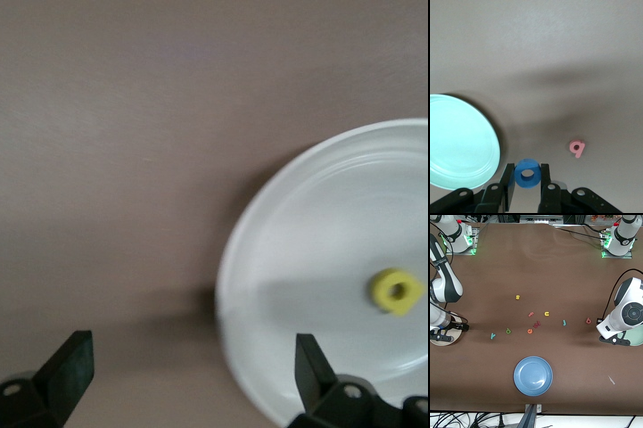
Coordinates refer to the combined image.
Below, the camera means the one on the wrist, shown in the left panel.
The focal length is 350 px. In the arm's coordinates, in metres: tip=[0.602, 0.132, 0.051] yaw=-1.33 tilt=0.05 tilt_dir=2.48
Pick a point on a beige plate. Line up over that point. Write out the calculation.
Beige plate: at (334, 232)
Where the gripper would land: (205, 296)
Offset right in the image ≈ 0.077 m
Offset up in the image ≈ 0.042 m
Image right, in the arm's axes = (cos(yaw), sin(yaw)) = (cos(-1.33), sin(-1.33)) = (0.238, -0.971)
Image up, in the arm's axes = (-sin(yaw), cos(yaw)) = (0.971, 0.238)
Move = offset right × image right + offset up × image up = 0.077 × (0.238, -0.971) + 0.042 × (0.971, 0.238) = (0.059, -0.065) m
New position = tip + move = (0.602, 0.132) + (0.059, -0.065) = (0.661, 0.067) m
Length of the move = √(0.059² + (-0.065)²) = 0.088 m
Lined up before moving (within 0.02 m)? 0.088 ≥ 0.02, so no
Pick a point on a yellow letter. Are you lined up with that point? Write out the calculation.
Yellow letter: at (396, 291)
Where the gripper would land: (205, 296)
Offset right in the image ≈ 0.117 m
Offset up in the image ≈ 0.004 m
Image right, in the arm's axes = (cos(yaw), sin(yaw)) = (cos(-1.33), sin(-1.33)) = (0.238, -0.971)
Image up, in the arm's axes = (-sin(yaw), cos(yaw)) = (0.971, 0.238)
Move = offset right × image right + offset up × image up = 0.117 × (0.238, -0.971) + 0.004 × (0.971, 0.238) = (0.032, -0.113) m
New position = tip + move = (0.602, 0.132) + (0.032, -0.113) = (0.634, 0.019) m
Length of the move = √(0.032² + (-0.113)²) = 0.117 m
Lined up (within 0.02 m)? 0.117 ≥ 0.02, so no
